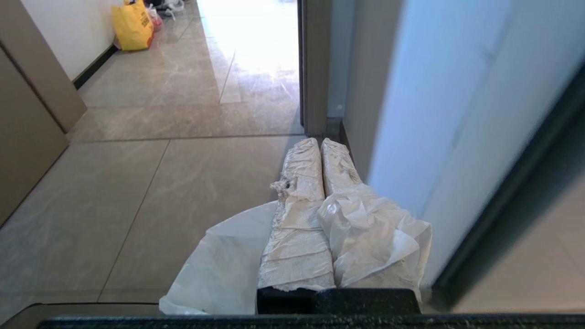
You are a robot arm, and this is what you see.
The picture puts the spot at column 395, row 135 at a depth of 587 mm.
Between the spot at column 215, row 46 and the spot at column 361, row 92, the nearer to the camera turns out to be the spot at column 361, row 92.
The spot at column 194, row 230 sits 883 mm from the camera.
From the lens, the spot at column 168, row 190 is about 1003 mm away.
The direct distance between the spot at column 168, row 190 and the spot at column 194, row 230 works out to 208 mm.
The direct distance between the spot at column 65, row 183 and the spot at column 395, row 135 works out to 1109 mm.
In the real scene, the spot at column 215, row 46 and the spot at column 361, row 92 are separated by 1337 mm, point to point.
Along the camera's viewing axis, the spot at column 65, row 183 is 1040 mm out.
